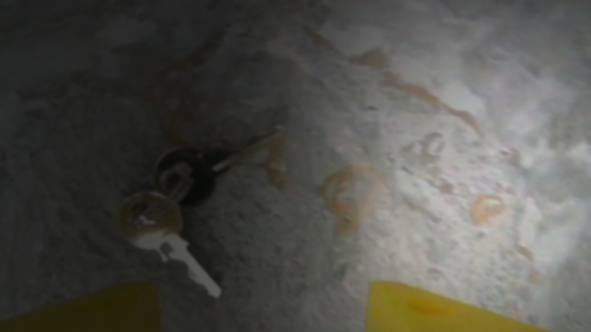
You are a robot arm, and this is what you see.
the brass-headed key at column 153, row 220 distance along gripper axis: 20 millimetres
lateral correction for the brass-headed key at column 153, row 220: left by 23 millimetres
